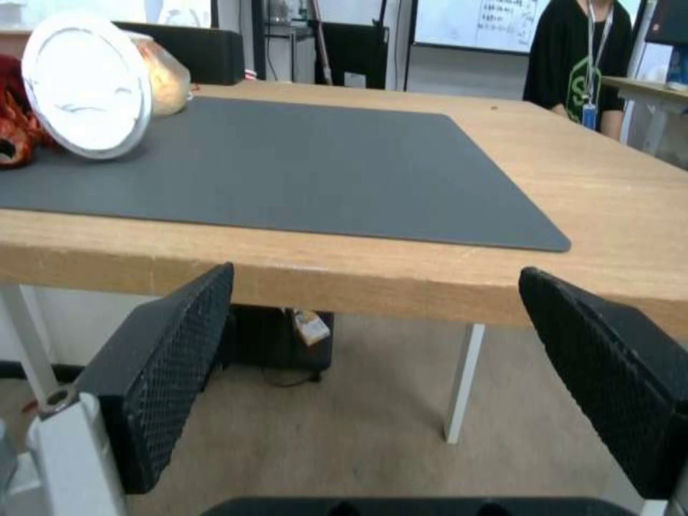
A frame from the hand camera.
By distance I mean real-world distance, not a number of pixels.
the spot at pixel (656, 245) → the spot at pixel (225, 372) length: 117 cm
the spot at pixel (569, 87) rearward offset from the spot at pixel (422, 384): 36 cm
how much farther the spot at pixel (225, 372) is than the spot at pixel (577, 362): 108 cm
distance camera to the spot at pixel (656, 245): 22 cm
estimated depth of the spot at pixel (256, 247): 20 cm
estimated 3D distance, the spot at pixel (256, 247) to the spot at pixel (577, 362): 16 cm
